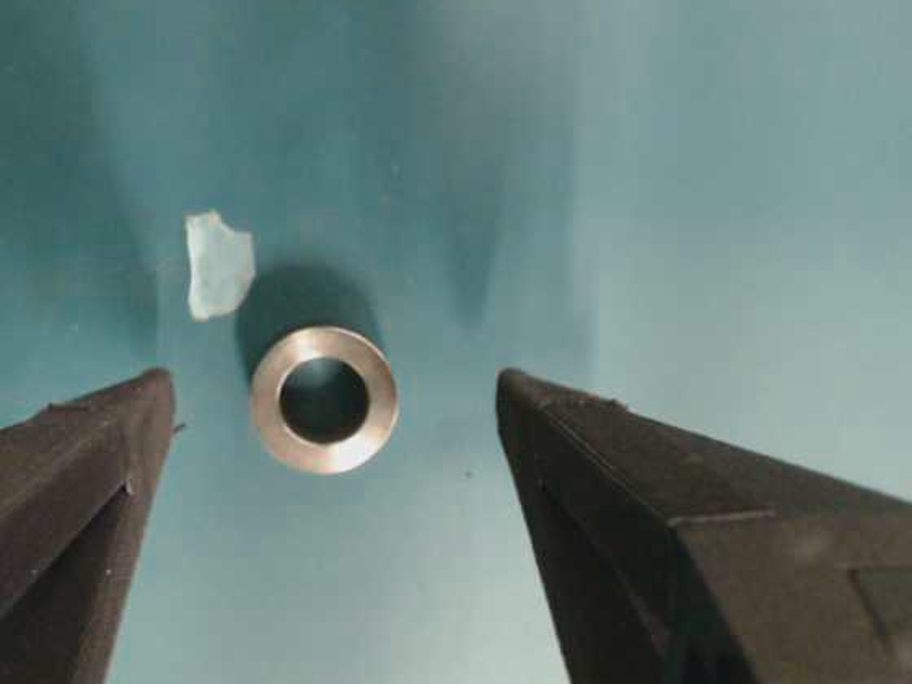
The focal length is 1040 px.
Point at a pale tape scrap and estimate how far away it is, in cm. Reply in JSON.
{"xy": [219, 263], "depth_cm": 18.1}
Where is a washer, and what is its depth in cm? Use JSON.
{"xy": [326, 399], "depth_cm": 18.5}
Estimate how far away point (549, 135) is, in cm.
18.1
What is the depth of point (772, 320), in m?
0.188
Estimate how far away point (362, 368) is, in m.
0.174
